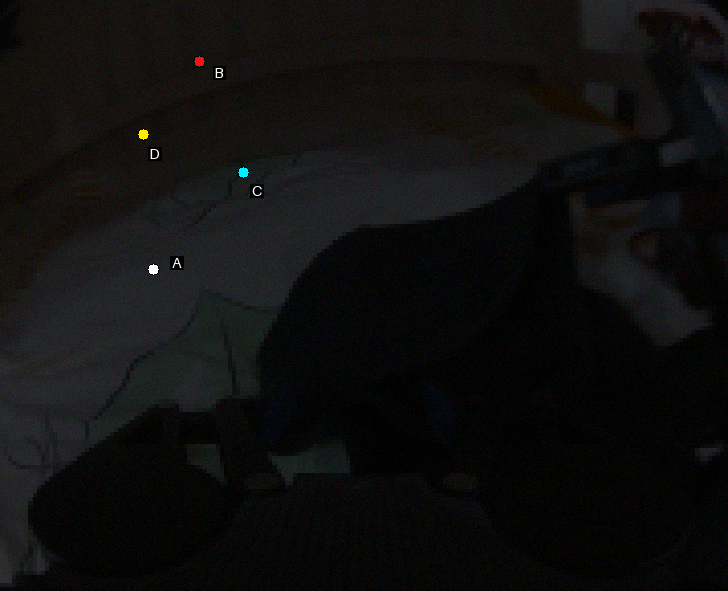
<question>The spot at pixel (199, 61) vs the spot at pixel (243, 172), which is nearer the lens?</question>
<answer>spot at pixel (243, 172)</answer>
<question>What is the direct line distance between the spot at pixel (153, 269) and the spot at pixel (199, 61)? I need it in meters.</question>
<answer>0.697</answer>
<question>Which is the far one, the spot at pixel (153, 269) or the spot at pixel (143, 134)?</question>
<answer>spot at pixel (143, 134)</answer>
